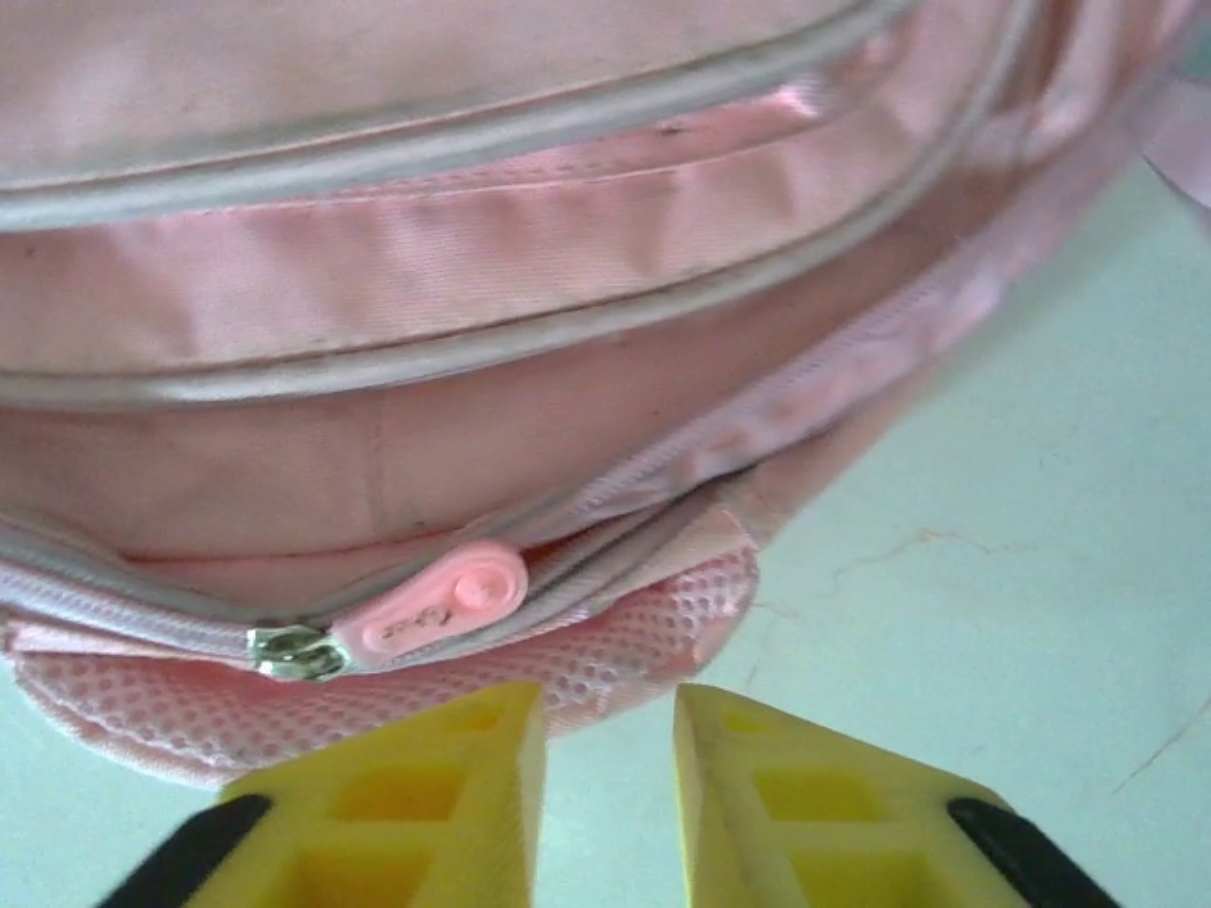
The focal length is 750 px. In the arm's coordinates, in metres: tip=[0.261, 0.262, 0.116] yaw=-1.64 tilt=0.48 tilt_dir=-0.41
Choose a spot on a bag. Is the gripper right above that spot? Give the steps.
Bag: pixel (436, 349)
Where the gripper would land: (571, 631)
Error right in the image ≈ -0.025 m
Error up in the image ≈ 0.050 m
Image right, in the arm's axes = (cos(yaw), sin(yaw)) = (cos(-1.64), sin(-1.64)) = (-0.069, -0.998)
Image up, in the arm's axes = (-sin(yaw), cos(yaw)) = (0.998, -0.069)
Move = error right · image right + error up · image up = -0.025 · (-0.069, -0.998) + 0.050 · (0.998, -0.069) = (0.052, 0.021) m
New position = tip + move = (0.261, 0.262) + (0.052, 0.021) = (0.313, 0.283) m
Length of the move = √(0.052² + 0.021²) = 0.056 m
Lined up (within 0.02 m)? 0.056 ≥ 0.02, so no
